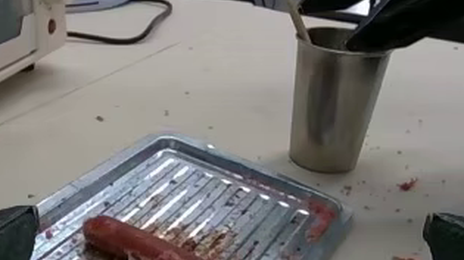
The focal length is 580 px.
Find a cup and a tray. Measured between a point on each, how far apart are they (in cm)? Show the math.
Cup: pixel (338, 81), depth ≈ 35.0 cm
Tray: pixel (254, 221), depth ≈ 32.4 cm
Offset in the image plane ≈ 10.0 cm
Depth offset = 35.0 - 32.4 = 2.6 cm
Total distance = √(offset in the image plane² + depth offset²) = √(10.0² + 2.6²) = 10.3 cm
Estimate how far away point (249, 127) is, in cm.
44.0
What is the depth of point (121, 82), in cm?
51.0
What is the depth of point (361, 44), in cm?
33.6
